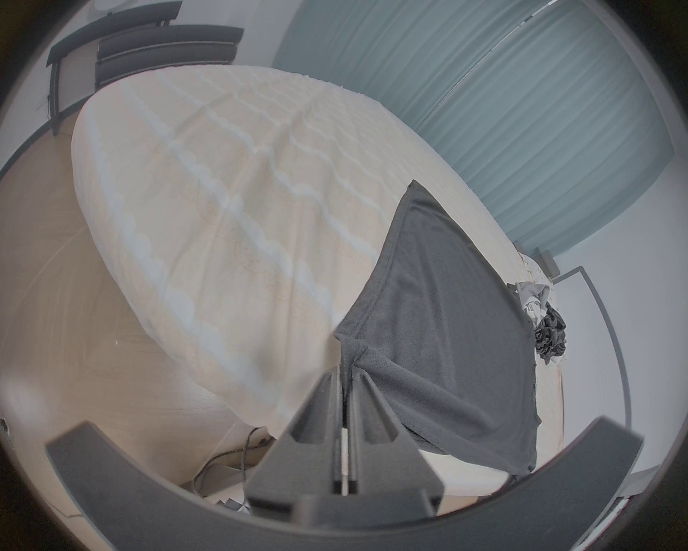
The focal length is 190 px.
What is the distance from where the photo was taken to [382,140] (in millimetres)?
428

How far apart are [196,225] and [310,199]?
4.22 inches

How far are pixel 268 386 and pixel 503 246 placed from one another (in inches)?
43.18

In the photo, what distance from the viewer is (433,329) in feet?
0.570

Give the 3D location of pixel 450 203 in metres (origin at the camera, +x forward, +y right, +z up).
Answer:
(0.473, 0.316, 0.207)

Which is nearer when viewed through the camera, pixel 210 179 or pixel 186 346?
pixel 186 346

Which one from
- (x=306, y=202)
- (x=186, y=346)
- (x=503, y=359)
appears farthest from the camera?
(x=503, y=359)

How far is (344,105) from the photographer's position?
0.459 m

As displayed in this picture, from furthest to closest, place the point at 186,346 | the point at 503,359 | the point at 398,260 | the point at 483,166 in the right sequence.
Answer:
the point at 483,166 → the point at 503,359 → the point at 398,260 → the point at 186,346

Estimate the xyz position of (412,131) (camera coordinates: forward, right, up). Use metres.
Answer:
(0.917, 0.430, 0.872)

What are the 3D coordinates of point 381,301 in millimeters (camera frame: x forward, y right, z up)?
(154, 33, -22)

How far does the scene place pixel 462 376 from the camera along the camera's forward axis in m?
0.168

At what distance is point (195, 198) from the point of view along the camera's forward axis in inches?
4.54

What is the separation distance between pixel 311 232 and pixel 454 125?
164.4 cm

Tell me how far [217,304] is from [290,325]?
1.90 inches

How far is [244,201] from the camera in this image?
0.447 ft

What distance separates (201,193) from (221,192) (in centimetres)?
1.7

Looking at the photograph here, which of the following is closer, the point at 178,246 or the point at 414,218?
the point at 178,246

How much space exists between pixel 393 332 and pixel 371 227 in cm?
11.9

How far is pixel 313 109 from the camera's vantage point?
30.9 centimetres

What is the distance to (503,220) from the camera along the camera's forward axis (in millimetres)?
1269

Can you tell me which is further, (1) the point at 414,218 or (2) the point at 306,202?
(1) the point at 414,218

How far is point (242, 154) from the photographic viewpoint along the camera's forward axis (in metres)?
0.157
